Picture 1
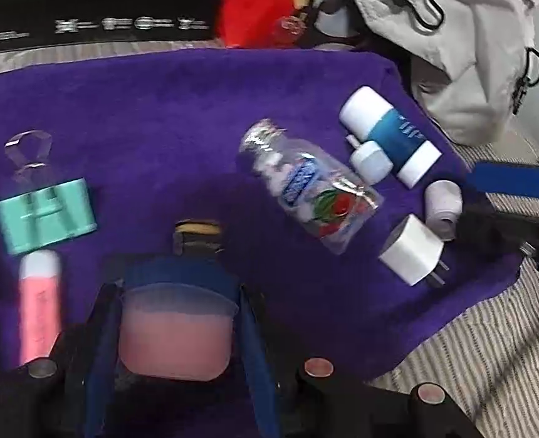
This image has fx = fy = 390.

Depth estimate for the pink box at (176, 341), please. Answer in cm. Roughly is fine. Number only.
10
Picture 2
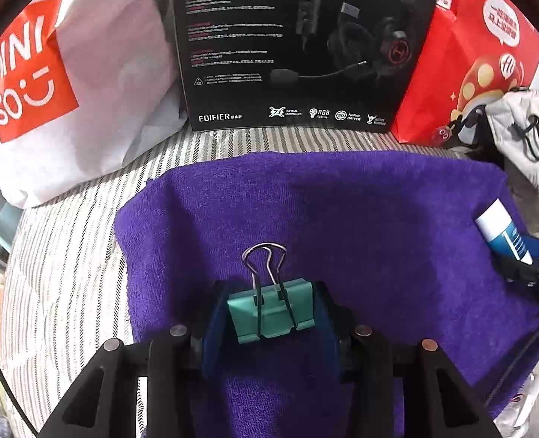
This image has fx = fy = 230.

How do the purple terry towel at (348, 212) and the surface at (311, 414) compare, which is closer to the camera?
surface at (311, 414)
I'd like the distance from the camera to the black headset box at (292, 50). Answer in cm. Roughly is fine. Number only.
15
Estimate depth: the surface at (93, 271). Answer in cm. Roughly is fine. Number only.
13
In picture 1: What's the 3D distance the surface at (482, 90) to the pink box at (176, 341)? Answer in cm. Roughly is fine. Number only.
33
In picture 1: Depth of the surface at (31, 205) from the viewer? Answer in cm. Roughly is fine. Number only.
15
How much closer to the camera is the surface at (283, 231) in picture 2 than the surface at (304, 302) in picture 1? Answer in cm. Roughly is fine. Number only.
5
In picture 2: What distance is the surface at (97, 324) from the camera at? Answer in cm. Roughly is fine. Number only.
11
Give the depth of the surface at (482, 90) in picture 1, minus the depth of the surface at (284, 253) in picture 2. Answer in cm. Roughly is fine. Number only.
17
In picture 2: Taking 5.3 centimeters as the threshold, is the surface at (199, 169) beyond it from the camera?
yep
